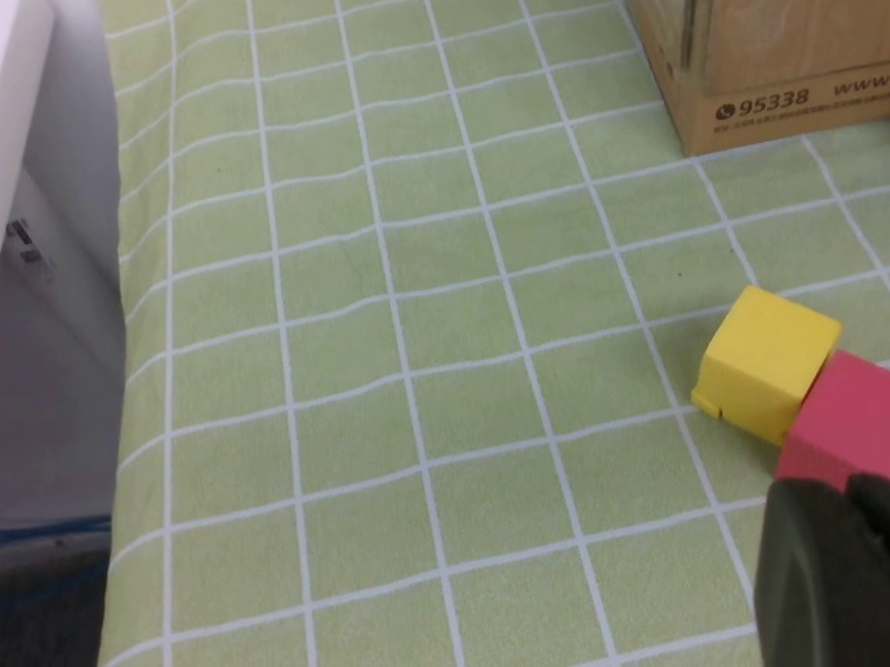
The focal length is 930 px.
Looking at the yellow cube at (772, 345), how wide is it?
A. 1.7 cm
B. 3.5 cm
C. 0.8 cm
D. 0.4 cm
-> B.
